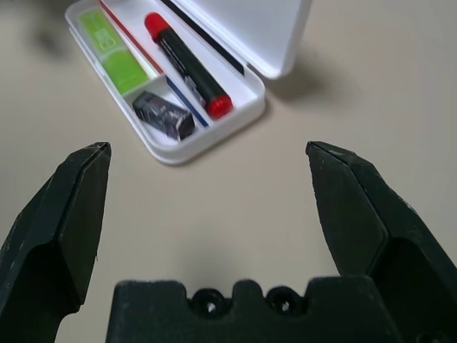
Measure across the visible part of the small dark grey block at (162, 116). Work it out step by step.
True span ≈ 1.9 cm
Endpoints: (156, 128), (171, 103)
Apparent span = sqrt((171 - 156)^2 + (128 - 103)^2) = 29 px
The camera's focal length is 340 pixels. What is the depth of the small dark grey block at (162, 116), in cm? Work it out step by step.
Depth = focal length * true span / apparent span = 340 * 1.9 / 29 = 22.3 cm
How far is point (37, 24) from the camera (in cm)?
32.6
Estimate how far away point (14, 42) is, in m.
0.314
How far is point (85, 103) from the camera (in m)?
0.257
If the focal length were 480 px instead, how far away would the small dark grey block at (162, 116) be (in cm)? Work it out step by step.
Depth = focal length * true span / apparent span = 480 * 1.9 / 29 = 31.4 cm
